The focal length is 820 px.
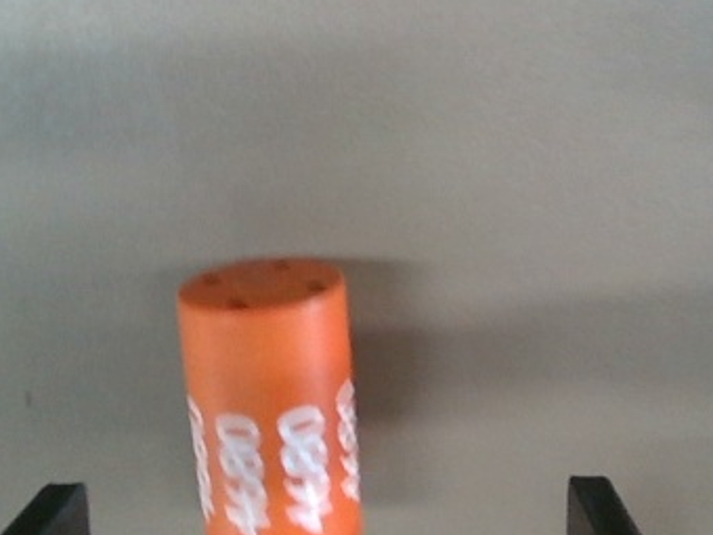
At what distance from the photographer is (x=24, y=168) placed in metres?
0.24

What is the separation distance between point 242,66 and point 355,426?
0.12 metres

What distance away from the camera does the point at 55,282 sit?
253 mm

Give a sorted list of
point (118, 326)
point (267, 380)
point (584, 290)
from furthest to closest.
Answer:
1. point (118, 326)
2. point (584, 290)
3. point (267, 380)

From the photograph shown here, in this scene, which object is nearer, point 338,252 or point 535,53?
point 535,53

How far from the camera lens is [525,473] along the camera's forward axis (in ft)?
0.84

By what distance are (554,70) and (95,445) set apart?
0.18 metres

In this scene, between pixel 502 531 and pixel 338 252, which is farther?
pixel 502 531

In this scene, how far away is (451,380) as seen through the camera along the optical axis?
9.79 inches

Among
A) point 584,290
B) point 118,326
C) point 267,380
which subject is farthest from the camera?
point 118,326

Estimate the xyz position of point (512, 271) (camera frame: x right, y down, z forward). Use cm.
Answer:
(4.5, 0.1, 23.5)

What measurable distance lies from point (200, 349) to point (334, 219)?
0.05m

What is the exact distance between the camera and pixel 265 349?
8.24 inches

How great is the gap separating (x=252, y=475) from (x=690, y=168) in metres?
0.14

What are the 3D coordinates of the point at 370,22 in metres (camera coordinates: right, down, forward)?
(0.004, -0.067, 0.217)

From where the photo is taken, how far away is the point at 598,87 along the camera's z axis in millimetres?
215

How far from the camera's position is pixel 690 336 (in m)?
0.23

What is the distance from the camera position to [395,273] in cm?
24.0

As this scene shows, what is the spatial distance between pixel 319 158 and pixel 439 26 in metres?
0.05

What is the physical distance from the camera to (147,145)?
0.773 feet

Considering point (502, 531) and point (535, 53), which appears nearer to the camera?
point (535, 53)

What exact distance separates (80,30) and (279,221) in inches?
3.07

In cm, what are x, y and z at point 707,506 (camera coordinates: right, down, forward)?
(10.8, 7.3, 25.2)
